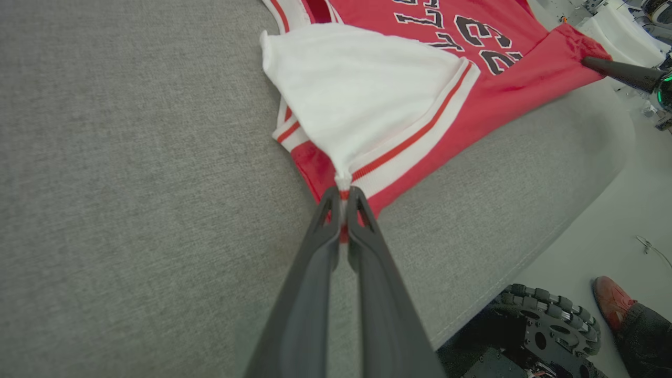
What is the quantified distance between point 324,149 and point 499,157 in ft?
0.578

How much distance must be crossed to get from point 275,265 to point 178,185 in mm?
60

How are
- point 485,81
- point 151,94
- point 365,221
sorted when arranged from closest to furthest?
1. point 365,221
2. point 151,94
3. point 485,81

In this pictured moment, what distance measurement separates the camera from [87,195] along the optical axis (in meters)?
0.106

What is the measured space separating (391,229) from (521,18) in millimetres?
363

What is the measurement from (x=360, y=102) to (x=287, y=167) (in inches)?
2.22

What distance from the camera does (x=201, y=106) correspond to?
0.137 m

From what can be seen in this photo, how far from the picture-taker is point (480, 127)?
0.206m

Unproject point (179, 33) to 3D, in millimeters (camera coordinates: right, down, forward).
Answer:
(-93, -88, 149)

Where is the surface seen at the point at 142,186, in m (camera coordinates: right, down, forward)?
(-0.088, 0.002, 0.114)

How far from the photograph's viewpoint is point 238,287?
0.116 metres

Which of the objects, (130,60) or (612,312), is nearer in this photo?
(130,60)

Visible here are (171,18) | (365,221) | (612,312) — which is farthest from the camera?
(612,312)

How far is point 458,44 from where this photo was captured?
0.240 meters

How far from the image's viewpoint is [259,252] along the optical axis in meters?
0.124

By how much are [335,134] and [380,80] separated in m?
0.060

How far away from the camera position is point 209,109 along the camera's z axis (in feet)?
0.451

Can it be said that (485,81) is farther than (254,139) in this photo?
Yes

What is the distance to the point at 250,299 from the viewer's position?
0.117 meters

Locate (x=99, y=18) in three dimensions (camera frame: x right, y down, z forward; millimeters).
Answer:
(-134, -92, 136)

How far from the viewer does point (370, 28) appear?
0.202m

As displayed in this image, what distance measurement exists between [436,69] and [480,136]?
0.070 metres

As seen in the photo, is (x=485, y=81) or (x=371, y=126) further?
(x=485, y=81)
